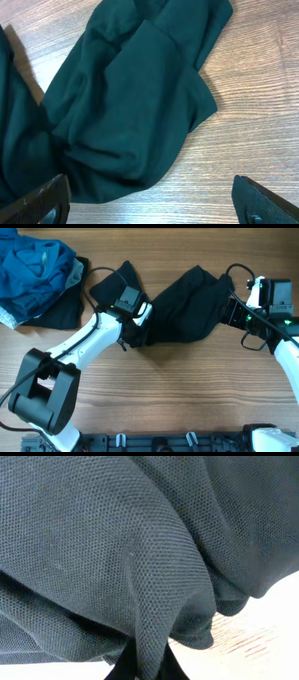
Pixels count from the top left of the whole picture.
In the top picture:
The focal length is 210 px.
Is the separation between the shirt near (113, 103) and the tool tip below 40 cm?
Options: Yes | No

Yes

